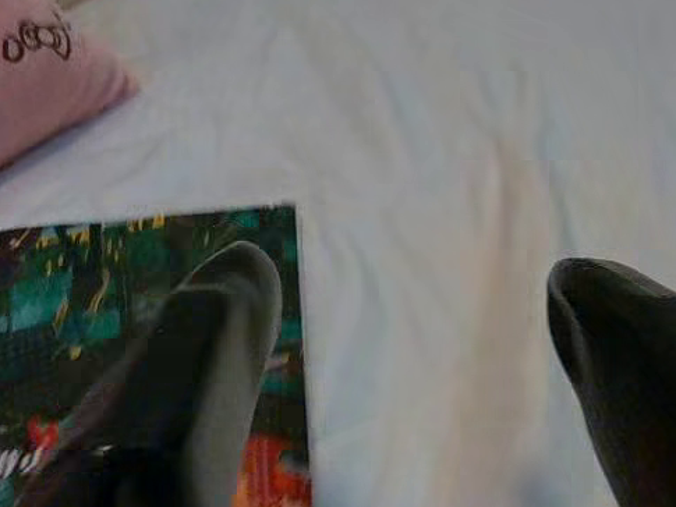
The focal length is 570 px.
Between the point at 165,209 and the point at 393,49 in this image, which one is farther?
the point at 393,49

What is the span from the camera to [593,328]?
3.25 inches

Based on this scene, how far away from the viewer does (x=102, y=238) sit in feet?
0.919

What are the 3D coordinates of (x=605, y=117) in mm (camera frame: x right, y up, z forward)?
(163, 83, 331)

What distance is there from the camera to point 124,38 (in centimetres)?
48.8

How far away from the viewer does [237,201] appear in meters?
0.308

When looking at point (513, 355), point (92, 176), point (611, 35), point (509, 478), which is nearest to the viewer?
point (509, 478)

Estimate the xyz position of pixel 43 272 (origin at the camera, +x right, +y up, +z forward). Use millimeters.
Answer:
(-135, -8, 268)

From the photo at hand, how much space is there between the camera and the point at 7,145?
0.332 meters

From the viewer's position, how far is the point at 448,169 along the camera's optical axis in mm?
310

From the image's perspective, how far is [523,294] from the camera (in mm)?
245

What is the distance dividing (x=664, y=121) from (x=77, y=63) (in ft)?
1.194

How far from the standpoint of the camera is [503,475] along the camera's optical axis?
0.637ft

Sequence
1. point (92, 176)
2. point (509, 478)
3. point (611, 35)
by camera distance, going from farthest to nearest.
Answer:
point (611, 35), point (92, 176), point (509, 478)

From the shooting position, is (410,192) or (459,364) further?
(410,192)

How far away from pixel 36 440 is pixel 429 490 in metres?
0.142

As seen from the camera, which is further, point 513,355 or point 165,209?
point 165,209

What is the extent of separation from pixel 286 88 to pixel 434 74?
0.104 m

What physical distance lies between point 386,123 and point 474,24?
0.158m

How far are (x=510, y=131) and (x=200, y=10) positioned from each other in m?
0.334

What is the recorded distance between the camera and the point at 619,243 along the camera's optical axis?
0.855ft

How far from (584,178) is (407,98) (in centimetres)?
13.0

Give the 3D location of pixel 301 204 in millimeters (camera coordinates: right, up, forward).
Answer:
(-19, 26, 301)
